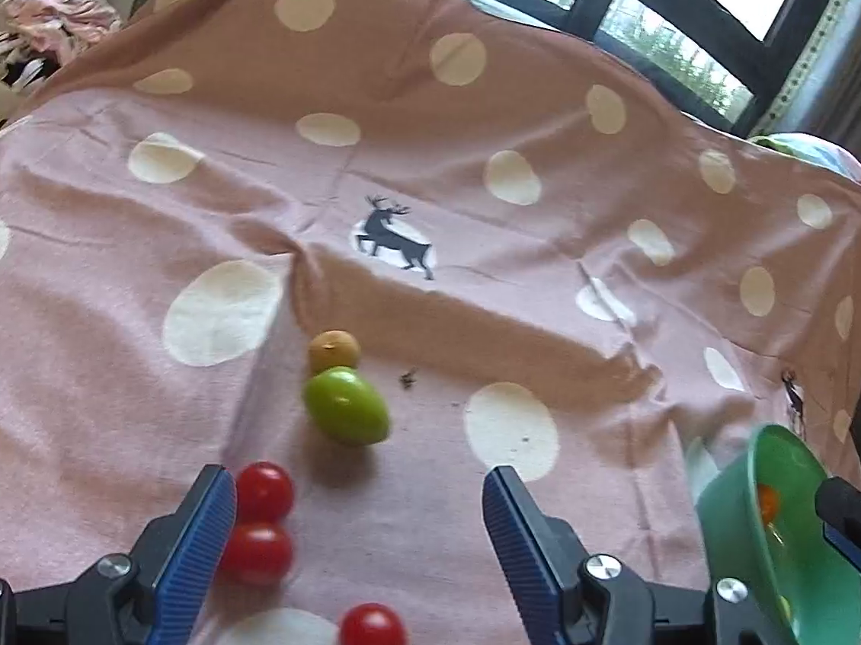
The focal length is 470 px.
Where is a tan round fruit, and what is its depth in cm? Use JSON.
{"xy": [335, 347], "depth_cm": 24.8}
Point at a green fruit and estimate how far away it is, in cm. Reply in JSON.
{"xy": [344, 405], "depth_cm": 22.0}
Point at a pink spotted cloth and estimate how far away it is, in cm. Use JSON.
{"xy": [90, 316], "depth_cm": 22.4}
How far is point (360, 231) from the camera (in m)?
0.353
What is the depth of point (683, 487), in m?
0.241
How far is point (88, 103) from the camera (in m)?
0.355
